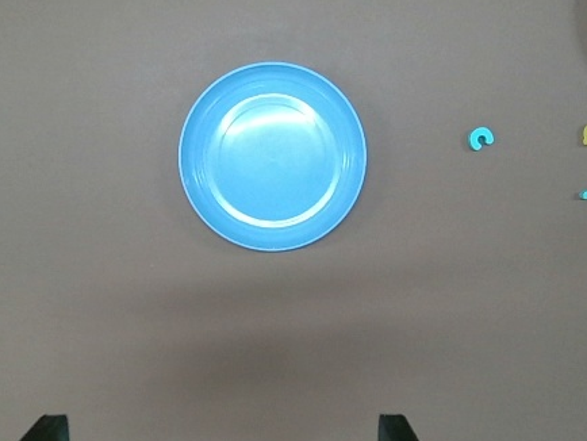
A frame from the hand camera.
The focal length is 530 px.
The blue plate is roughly 20 cm across.
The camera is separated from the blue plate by 57 cm.
